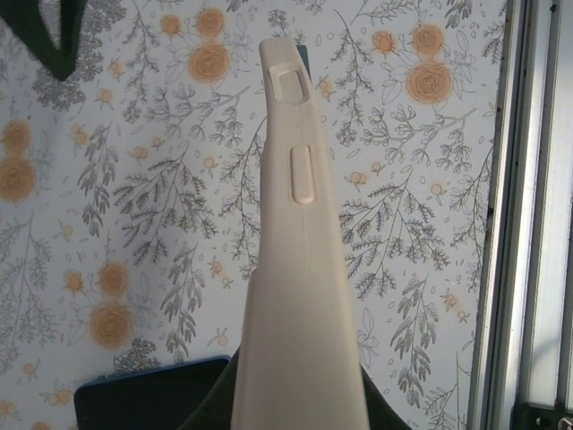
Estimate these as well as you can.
Need the farther of the aluminium rail at (568,224) and the beige phone case at (298,270) from the camera. Answer in JSON.
=> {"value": "aluminium rail"}
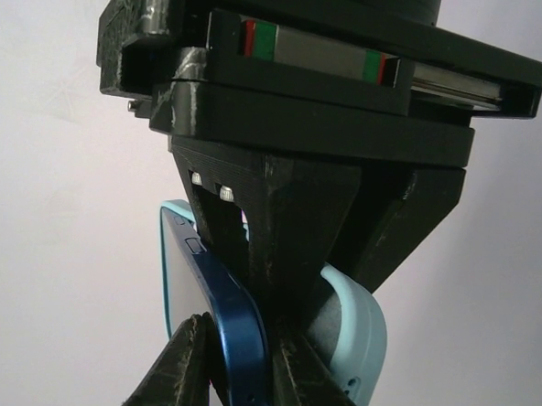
Need the farther of the pale blue phone case at (360,330) and point (29,303) from the camera. Answer in JSON.
=> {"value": "point (29,303)"}
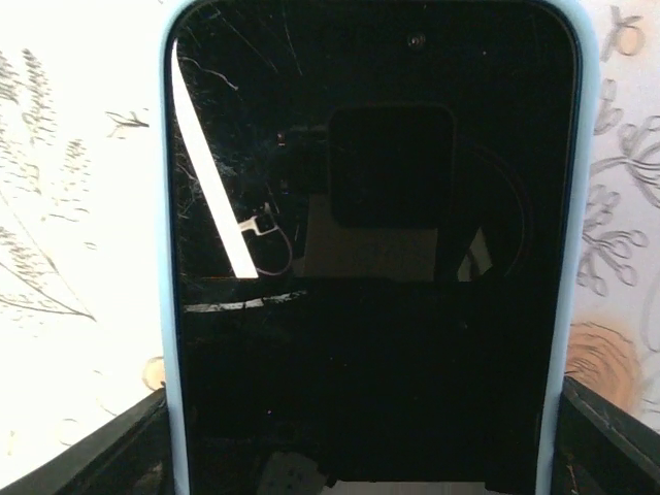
Need the farther of point (576,420) and point (605,179) from the camera. Answer in JSON.
=> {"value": "point (605,179)"}
